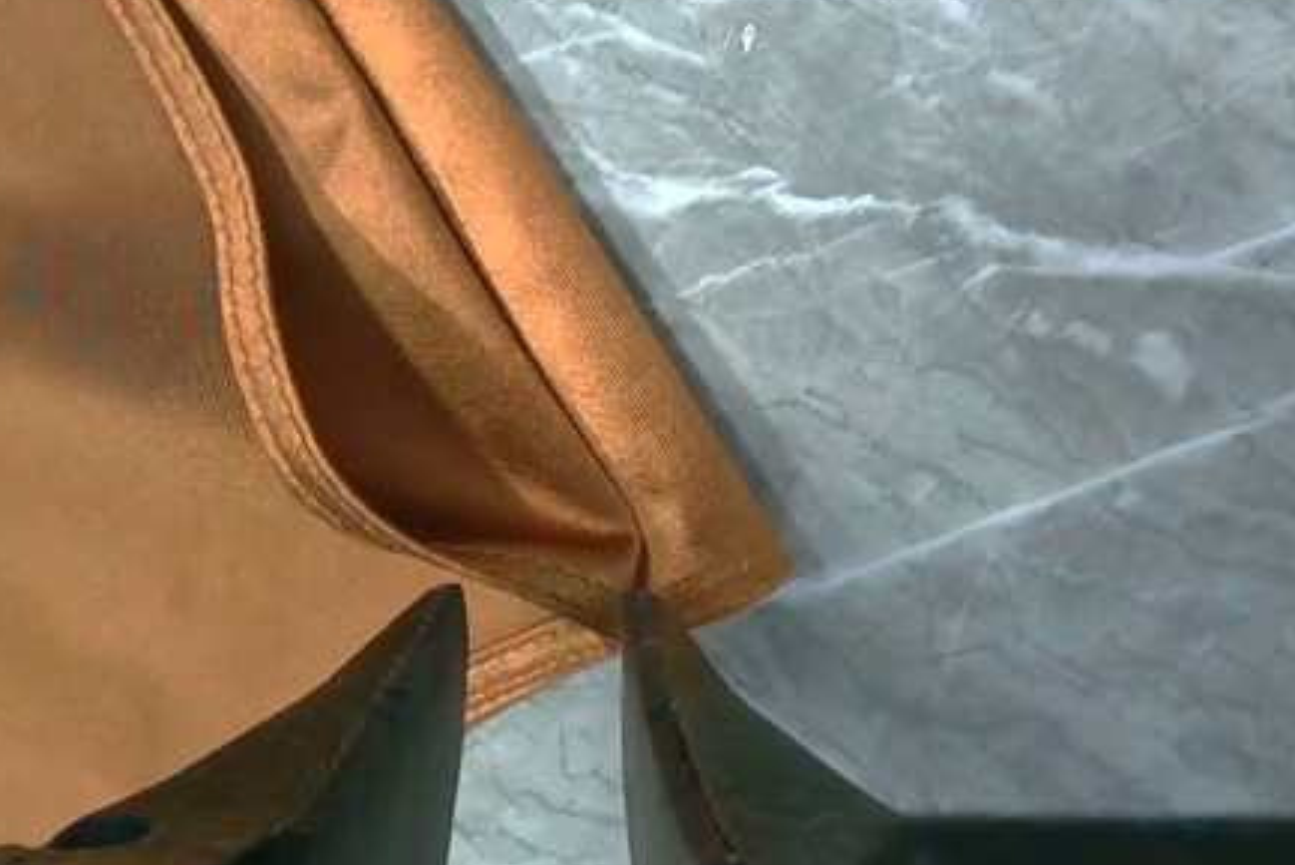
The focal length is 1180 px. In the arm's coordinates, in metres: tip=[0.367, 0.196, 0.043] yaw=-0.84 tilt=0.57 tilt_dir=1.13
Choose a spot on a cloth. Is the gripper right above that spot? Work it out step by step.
Cloth: pixel (109, 303)
Spot straight below the gripper: (573, 564)
Offset right in the image ~ -0.073 m
Offset up in the image ~ 0.033 m
Image right, in the arm's axes = (cos(yaw), sin(yaw)) = (cos(-0.84), sin(-0.84)) = (0.667, -0.745)
Image up, in the arm's axes = (-sin(yaw), cos(yaw)) = (0.745, 0.667)
Move = offset right * image right + offset up * image up = -0.073 * (0.667, -0.745) + 0.033 * (0.745, 0.667) = (-0.024, 0.076) m
New position = tip + move = (0.367, 0.196) + (-0.024, 0.076) = (0.343, 0.272) m
Distance to move = sqrt((-0.024)**2 + 0.076**2) = 0.080 m
Lined up (within 0.02 m)? 0.080 >= 0.02, so no
